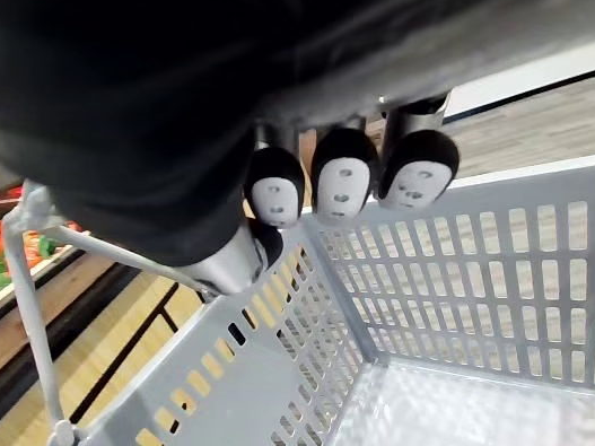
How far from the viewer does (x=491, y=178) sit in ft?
0.728

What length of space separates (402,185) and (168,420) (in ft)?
0.622

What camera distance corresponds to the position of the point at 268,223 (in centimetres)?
11.0

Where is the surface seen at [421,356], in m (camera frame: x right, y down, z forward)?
(0.119, 0.129, 0.335)

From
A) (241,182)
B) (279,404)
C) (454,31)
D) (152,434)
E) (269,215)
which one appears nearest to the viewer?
(454,31)

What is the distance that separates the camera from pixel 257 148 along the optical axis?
0.091 m

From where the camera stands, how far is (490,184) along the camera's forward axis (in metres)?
0.221

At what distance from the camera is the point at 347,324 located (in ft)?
1.173

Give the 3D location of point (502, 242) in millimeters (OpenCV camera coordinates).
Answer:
(136, 13, 238)

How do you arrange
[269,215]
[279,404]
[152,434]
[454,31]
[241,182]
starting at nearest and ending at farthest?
1. [454,31]
2. [241,182]
3. [269,215]
4. [152,434]
5. [279,404]

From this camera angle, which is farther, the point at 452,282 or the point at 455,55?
the point at 452,282

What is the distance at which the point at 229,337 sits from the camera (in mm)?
237

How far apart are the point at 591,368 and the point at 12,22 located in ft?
1.163

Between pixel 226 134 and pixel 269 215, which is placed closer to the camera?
pixel 226 134

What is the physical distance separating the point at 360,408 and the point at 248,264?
284 mm

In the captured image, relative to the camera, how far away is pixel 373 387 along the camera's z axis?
0.337 meters

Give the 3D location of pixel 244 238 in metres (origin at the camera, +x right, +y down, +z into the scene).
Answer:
(-0.015, 0.004, 0.093)

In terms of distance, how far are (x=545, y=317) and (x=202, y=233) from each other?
0.276 m

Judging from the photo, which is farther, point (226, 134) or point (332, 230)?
point (332, 230)

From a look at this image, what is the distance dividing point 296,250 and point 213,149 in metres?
0.254

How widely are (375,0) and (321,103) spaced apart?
0.059 ft

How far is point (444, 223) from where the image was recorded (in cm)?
25.8

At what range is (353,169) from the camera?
0.313ft
